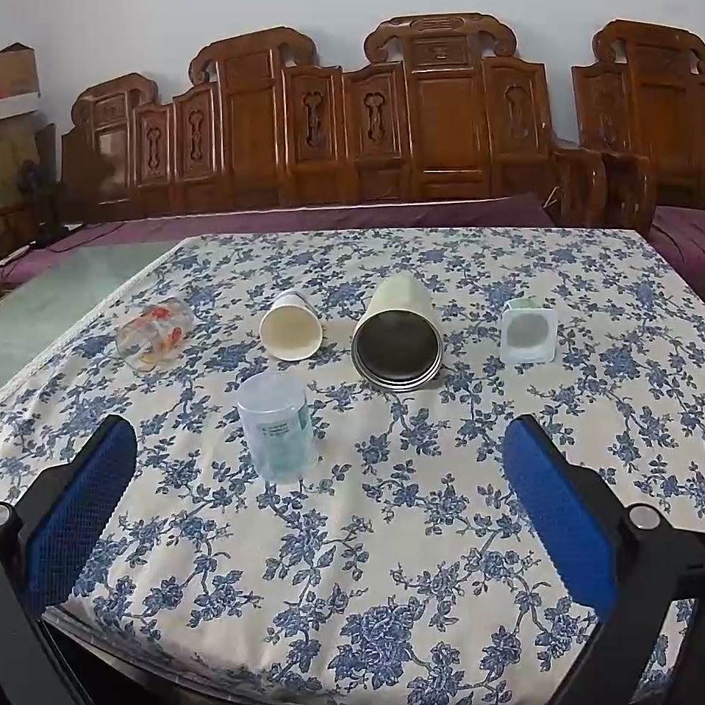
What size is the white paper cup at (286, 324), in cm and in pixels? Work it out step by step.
True size ≈ 7.6 cm
Opposite edges: (272, 305), (310, 356)
Size in the image = √((310 − 272)² + (356 − 305)²) = 64 px
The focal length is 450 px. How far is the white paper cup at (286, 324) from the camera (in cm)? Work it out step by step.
Distance from the camera = focal length × true size / size in the image = 450 × 7.6 / 64 = 53.4 cm
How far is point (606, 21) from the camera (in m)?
1.138
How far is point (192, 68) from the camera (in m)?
1.613
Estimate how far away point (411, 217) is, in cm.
132.2
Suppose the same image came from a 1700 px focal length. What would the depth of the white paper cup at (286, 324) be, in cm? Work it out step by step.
Distance from the camera = focal length × true size / size in the image = 1700 × 7.6 / 64 = 201.9 cm
